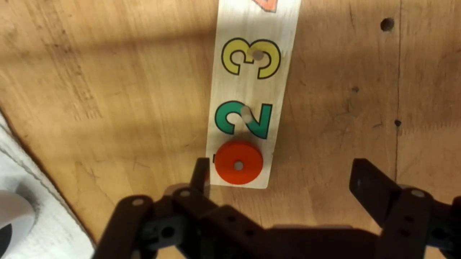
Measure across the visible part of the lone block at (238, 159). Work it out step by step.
Actual span ≈ 3.6 cm
Edge pixels: (238, 139), (238, 184)
Span in pixels = 184 − 139 = 45 px
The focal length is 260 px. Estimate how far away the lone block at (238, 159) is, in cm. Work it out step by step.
Distance = focal length × actual span / span in pixels = 260 × 3.6 / 45 = 20.8 cm
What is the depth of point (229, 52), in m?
0.192
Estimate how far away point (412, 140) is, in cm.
21.7
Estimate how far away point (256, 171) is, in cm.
20.4
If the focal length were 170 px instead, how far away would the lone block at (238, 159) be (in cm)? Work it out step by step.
Distance = focal length × actual span / span in pixels = 170 × 3.6 / 45 = 13.6 cm
